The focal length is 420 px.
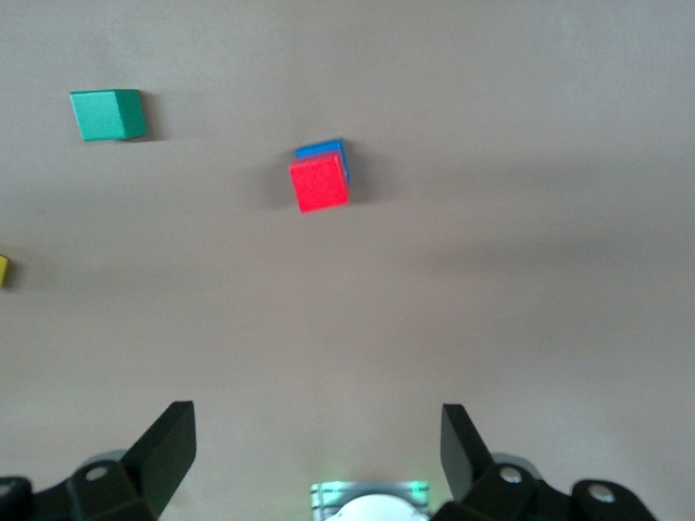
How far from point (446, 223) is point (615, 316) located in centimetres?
27.4

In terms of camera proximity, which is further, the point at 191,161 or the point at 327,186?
the point at 191,161

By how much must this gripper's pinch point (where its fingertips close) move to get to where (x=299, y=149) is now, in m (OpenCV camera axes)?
(-0.048, -0.191, 0.324)

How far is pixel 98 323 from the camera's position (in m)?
0.586

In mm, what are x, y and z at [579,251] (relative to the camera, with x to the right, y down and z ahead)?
(293, -14, 535)

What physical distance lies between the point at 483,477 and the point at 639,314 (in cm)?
58.3

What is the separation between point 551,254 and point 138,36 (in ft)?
1.798

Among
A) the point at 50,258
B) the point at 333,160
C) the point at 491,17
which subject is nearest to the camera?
the point at 333,160

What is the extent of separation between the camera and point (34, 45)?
1.499ft

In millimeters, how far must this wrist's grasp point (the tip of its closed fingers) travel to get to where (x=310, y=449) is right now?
558

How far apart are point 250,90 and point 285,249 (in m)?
0.192

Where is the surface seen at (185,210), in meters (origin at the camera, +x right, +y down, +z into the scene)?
(-0.206, -0.065, 0.523)

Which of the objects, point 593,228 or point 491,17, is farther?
point 593,228

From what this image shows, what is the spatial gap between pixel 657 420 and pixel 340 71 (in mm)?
679

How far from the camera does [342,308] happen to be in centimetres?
57.0

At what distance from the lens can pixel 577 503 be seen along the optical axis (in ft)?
0.314

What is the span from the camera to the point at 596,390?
0.614 metres

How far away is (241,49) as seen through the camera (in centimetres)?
45.5

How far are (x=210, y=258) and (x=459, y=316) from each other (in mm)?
342

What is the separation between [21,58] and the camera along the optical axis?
0.462m

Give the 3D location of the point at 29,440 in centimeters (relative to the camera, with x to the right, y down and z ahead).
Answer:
(-51.4, 28.5, 66.8)

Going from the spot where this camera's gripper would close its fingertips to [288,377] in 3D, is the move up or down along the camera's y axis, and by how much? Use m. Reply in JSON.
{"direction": "down", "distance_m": 0.108}

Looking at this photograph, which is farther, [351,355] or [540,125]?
[351,355]

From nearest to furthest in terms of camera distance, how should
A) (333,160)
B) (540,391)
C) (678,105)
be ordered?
1. (333,160)
2. (678,105)
3. (540,391)

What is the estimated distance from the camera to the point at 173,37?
0.452 metres

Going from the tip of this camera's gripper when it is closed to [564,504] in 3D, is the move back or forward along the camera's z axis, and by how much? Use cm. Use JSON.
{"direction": "back", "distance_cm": 6.3}

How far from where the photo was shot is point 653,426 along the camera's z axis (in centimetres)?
63.7
